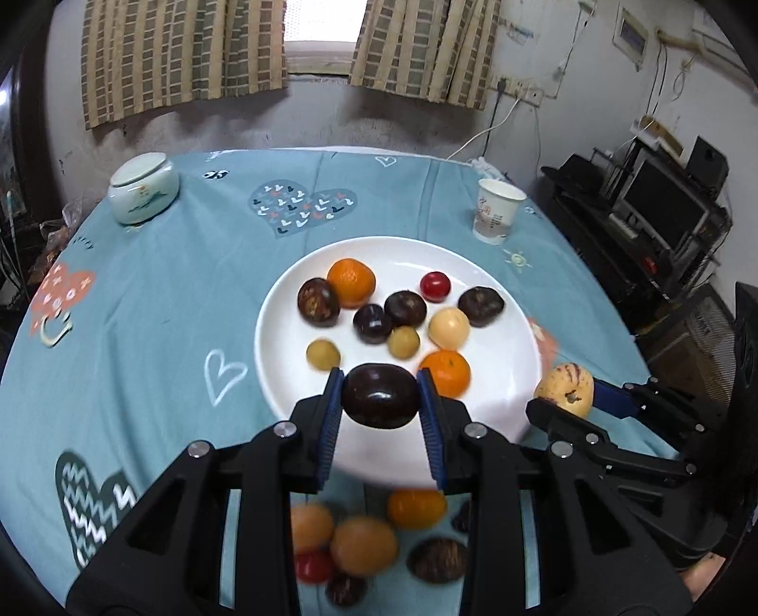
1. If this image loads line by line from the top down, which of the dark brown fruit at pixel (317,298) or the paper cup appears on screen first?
the paper cup
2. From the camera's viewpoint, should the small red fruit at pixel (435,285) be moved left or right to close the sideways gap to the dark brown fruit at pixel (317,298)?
left
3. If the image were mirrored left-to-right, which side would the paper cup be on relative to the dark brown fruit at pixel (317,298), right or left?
left
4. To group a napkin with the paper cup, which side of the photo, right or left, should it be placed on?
right
